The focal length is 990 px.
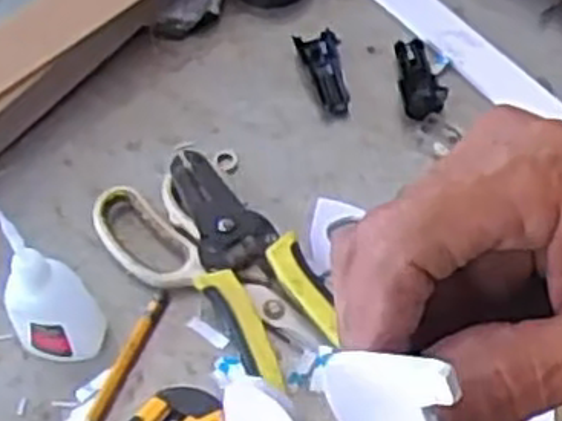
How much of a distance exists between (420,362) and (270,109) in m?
0.43

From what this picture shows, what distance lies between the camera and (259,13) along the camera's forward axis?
2.162 feet

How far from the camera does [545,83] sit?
0.60 meters

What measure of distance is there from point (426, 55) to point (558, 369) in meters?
0.42

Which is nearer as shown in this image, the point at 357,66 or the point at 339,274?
the point at 339,274

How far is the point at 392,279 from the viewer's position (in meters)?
0.23

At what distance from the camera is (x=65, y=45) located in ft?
2.01

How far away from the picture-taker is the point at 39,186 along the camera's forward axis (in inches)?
23.34

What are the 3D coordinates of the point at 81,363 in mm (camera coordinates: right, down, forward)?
(-103, 80, 533)

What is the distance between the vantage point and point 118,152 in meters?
0.60

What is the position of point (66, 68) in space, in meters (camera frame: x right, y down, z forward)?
(-0.129, -0.086, 0.616)

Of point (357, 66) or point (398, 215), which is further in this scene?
point (357, 66)

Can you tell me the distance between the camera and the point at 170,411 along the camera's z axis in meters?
0.49

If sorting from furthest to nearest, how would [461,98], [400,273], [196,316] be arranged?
[461,98], [196,316], [400,273]

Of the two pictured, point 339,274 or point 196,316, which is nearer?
point 339,274

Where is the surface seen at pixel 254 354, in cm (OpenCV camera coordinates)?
(-1.3, 7.5, 52.1)

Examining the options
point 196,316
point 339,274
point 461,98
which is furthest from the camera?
point 461,98

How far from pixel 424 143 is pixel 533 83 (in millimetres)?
82

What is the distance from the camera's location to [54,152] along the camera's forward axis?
0.61 metres

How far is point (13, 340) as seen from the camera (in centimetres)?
53.9

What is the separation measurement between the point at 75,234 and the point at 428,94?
0.22 m

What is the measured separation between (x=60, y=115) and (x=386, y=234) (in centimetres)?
42.6

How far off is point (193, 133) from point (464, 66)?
0.569 ft
